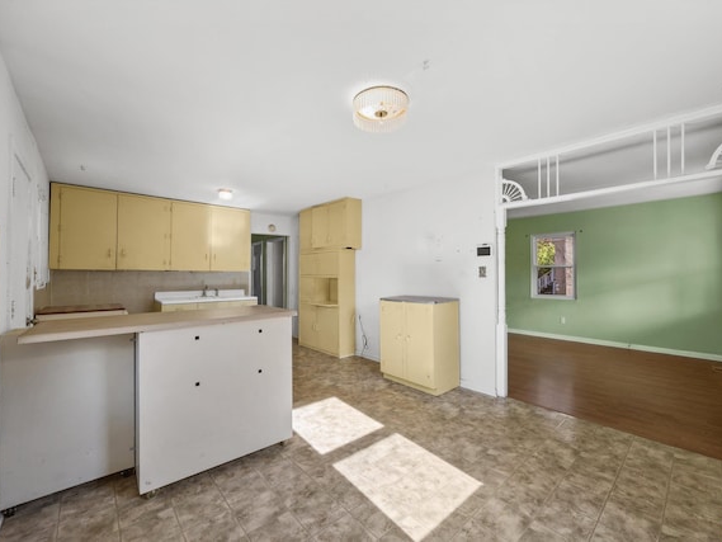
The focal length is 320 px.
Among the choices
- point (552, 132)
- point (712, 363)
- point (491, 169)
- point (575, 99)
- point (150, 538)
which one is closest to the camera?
point (150, 538)

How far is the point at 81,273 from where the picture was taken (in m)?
4.74

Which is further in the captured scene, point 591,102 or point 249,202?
point 249,202

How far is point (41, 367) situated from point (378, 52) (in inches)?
104

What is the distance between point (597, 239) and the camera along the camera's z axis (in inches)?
231

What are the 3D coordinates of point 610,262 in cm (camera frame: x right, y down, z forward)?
(463, -17, 571)

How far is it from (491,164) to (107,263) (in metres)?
5.25

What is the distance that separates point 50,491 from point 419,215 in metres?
4.20

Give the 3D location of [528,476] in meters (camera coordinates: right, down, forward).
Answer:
(1.13, 1.38, 2.10)

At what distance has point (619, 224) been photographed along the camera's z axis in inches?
220

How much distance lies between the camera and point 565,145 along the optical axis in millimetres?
2927

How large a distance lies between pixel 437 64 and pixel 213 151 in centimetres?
234

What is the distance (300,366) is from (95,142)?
347 cm

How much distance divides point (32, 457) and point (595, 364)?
6.06 m

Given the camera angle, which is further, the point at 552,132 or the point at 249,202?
the point at 249,202

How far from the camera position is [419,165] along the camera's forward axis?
357cm

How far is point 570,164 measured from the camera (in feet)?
11.1

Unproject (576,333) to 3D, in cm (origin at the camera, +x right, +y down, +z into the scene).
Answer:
(431, 123, 618)

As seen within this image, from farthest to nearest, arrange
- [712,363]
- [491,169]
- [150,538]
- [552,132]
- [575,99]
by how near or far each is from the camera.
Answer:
[712,363]
[491,169]
[552,132]
[575,99]
[150,538]

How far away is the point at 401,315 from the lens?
388 cm

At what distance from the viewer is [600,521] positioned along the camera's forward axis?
170 cm

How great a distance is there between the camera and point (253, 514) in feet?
6.01

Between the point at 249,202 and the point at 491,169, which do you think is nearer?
the point at 491,169
